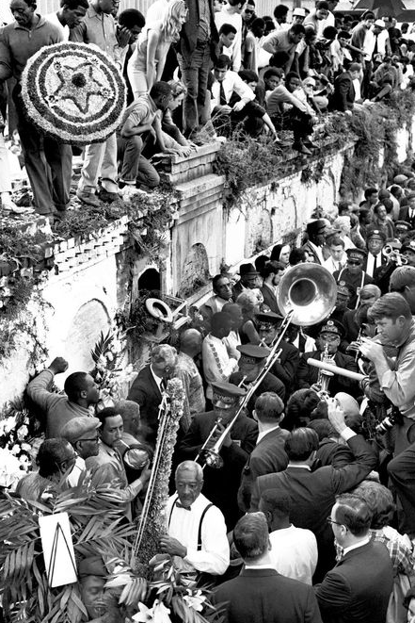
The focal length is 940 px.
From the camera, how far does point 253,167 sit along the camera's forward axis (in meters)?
12.7

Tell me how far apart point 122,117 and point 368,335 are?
3107 mm

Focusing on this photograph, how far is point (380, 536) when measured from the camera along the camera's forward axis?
5.52 metres

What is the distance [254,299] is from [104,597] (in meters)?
5.65

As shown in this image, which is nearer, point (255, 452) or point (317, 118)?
point (255, 452)

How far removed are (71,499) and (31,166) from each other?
365 cm

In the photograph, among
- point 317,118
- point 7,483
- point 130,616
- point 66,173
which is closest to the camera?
point 130,616

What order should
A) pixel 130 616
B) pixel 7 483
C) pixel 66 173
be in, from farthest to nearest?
pixel 66 173 → pixel 7 483 → pixel 130 616

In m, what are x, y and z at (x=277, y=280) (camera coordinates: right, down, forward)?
(0.84, -0.37, 11.27)

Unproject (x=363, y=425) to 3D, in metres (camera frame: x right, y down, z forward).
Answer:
(1.16, 0.85, 6.95)

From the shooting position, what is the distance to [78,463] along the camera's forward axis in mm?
6169

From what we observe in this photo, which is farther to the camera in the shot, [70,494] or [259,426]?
[259,426]

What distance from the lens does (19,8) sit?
7.81 m

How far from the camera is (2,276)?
23.6 feet

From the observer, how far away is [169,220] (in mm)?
10145

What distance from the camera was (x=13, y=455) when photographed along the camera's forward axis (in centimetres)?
701

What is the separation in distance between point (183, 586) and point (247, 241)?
891 cm

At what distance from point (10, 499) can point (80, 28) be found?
5.80m

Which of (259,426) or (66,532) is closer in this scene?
(66,532)

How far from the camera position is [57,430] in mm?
7145

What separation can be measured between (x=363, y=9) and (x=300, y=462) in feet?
74.6

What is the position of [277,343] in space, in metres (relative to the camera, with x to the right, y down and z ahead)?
(0.65, 0.30, 8.77)

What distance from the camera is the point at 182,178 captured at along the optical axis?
35.0 feet
